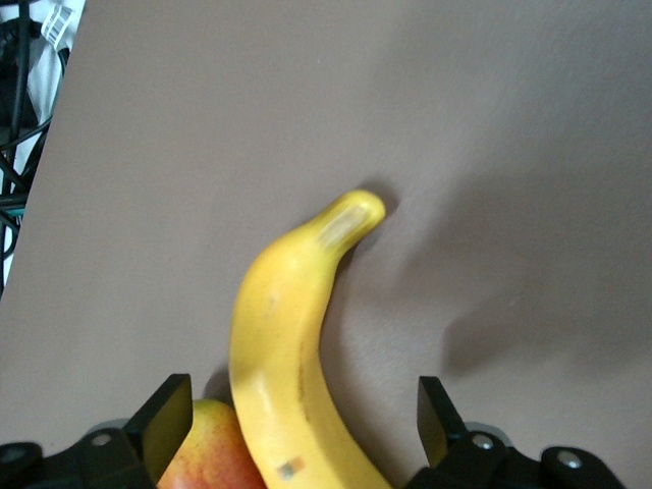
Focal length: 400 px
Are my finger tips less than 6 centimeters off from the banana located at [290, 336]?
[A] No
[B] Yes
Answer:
[B] Yes
